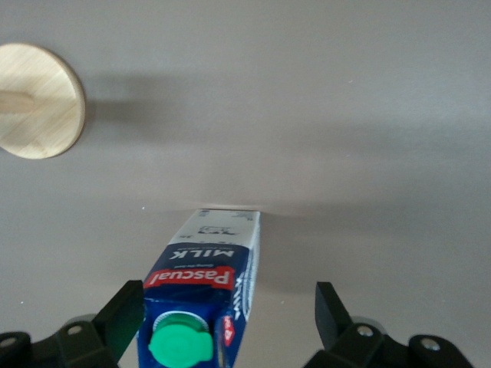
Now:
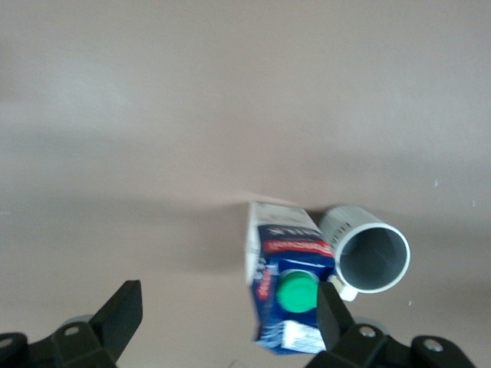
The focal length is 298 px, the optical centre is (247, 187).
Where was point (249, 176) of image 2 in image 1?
out of view
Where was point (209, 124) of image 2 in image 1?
[468, 158]
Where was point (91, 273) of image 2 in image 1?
[306, 329]
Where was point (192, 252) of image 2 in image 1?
[427, 304]
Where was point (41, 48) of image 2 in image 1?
[273, 80]
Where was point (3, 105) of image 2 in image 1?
[223, 148]
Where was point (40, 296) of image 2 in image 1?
[246, 353]
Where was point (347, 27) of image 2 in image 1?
out of view
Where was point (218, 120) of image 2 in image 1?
[479, 153]
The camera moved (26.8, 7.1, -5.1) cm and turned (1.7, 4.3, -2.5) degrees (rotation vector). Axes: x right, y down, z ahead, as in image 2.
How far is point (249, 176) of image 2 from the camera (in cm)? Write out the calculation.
Match in image 1: out of view, so can't triangulate
Estimated depth ≈ 40.5 cm
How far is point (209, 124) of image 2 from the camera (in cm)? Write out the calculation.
Match in image 1: (468, 158)
Lens distortion: small
Without the rotation = (468, 158) rotated by (-1.7, -4.3, 2.5) degrees = (436, 177)
Shift in x = 436 - 209 = 227 px
Pixels from centre = 436 - 247 = 189 px
Depth = (focal length * move right - pixels from centre * move ahead) / shift = (298 * 26.8 - 189 * (-5.1)) / 227 = (7986.4 - (-963.9)) / 227 = 8950.3 / 227 = 39.4 cm
